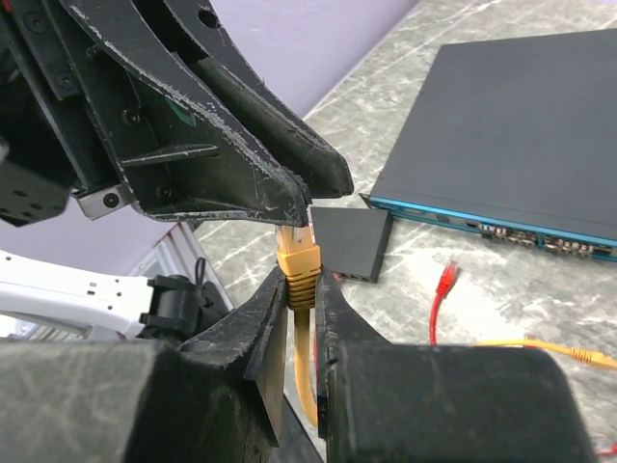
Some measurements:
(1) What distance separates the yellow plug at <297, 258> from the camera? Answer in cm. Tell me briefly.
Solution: 13.0 cm from the camera.
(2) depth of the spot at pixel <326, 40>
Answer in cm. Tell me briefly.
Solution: 73.9 cm or so.
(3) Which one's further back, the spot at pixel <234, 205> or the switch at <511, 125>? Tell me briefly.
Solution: Farther: the switch at <511, 125>
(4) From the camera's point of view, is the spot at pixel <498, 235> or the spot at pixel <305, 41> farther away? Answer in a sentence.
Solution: The farther one is the spot at pixel <305, 41>.
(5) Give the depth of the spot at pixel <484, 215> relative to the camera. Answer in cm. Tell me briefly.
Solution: Roughly 42.9 cm from the viewpoint.
